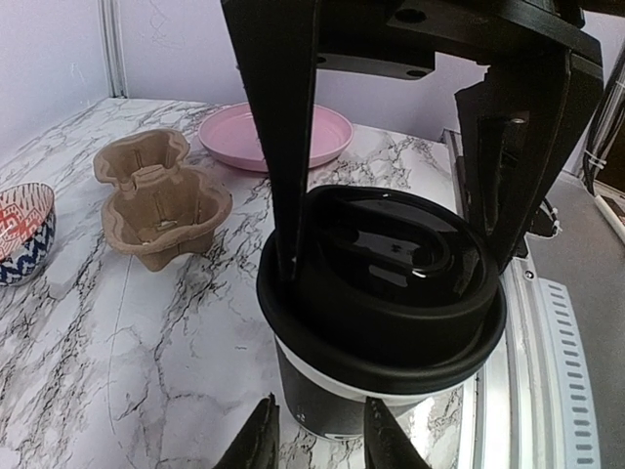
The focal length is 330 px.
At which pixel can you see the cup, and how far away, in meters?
(383, 283), 0.096 meters

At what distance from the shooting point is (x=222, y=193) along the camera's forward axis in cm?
25.3

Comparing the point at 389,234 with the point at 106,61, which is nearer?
the point at 389,234

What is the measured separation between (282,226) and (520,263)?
29.8 centimetres

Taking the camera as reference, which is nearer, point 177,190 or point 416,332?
point 416,332

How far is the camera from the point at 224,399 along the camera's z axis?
178mm

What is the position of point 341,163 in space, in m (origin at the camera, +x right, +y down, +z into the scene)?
(0.027, -0.095, 0.395)

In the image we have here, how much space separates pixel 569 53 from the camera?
0.207 ft

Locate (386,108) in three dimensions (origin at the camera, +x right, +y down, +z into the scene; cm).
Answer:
(11.8, -23.1, 53.9)

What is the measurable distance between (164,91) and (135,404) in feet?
2.189

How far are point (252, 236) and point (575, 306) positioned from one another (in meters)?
0.320

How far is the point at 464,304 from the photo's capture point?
8.1 centimetres

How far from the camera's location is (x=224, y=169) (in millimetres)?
365

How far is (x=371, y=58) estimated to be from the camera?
0.103m

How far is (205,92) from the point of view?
603 millimetres

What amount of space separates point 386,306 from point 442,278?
0.093 ft

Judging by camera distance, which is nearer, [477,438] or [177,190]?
[477,438]

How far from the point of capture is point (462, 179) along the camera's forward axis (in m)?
0.391
